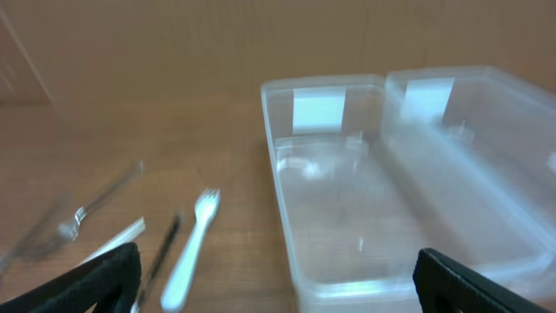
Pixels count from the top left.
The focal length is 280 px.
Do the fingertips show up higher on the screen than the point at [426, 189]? no
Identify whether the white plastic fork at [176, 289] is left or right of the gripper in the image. left
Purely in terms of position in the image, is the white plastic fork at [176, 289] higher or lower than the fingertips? lower
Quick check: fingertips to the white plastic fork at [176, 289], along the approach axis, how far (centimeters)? 11.4 centimeters
